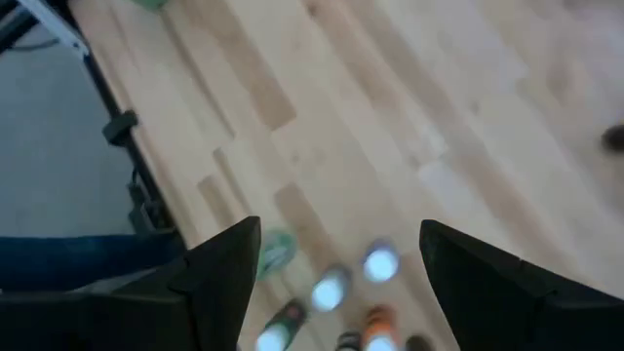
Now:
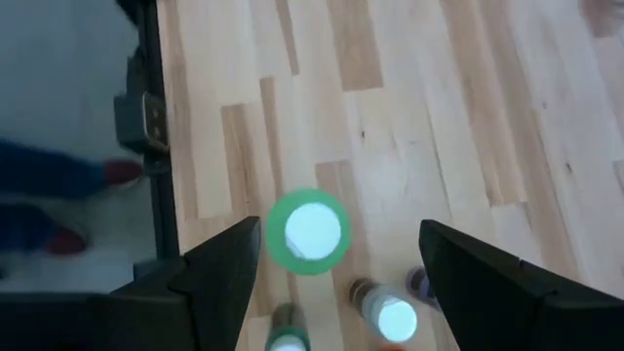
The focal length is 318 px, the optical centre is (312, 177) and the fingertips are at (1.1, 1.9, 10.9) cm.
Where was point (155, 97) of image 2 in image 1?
[154, 201]
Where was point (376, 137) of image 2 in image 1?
[307, 156]
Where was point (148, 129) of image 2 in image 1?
[154, 224]
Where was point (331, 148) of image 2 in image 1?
[277, 179]
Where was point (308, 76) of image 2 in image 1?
[242, 134]
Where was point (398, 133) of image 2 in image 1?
[322, 144]
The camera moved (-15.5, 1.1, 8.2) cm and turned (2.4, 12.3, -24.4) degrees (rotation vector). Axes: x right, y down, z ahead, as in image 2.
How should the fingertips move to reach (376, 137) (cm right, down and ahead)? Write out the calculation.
Match in image 1: (307, 156)
Lens distortion: small
With the camera's turn undone = (307, 156) rotated by (-2.4, -12.3, 24.4) degrees = (246, 154)
Parallax in x = 246 - 376 = -130 px
Pixels from centre = 246 - 312 = -66 px
Depth = (focal length * move right - pixels from centre * move ahead) / parallax = (318 * (-15.5) - (-66) * 8.2) / (-130) = (-4929 - (-541.2)) / (-130) = -4387.8 / (-130) = 33.8 cm
Right of the camera = (x - centre x) * depth / focal length = (376 - 312) * 33.8 / 318 = 6.8 cm
Down from the camera = (y - centre y) * depth / focal length = (137 - 177) * 33.8 / 318 = -4.3 cm
Offset = (right, down, depth) - fingertips = (6.8, -4.3, 33.8) - (1.1, 1.9, 10.9) = (5.7, -6.2, 22.9) cm
If I closed now, would that point be between the fingertips? no
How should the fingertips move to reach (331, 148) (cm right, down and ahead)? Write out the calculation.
Match in image 1: (277, 179)
Lens distortion: small
With the camera's turn undone = (277, 179) rotated by (-2.4, -12.3, 24.4) degrees = (207, 162)
Parallax in x = 207 - 331 = -124 px
Pixels from centre = 207 - 312 = -105 px
Depth = (focal length * move right - pixels from centre * move ahead) / parallax = (318 * (-15.5) - (-105) * 8.2) / (-124) = (-4929 - (-861)) / (-124) = -4068 / (-124) = 32.8 cm
Right of the camera = (x - centre x) * depth / focal length = (331 - 312) * 32.8 / 318 = 2.0 cm
Down from the camera = (y - centre y) * depth / focal length = (148 - 177) * 32.8 / 318 = -3.0 cm
Offset = (right, down, depth) - fingertips = (2.0, -3.0, 32.8) - (1.1, 1.9, 10.9) = (0.9, -4.9, 21.9) cm
If I closed now, would that point be between the fingertips? no
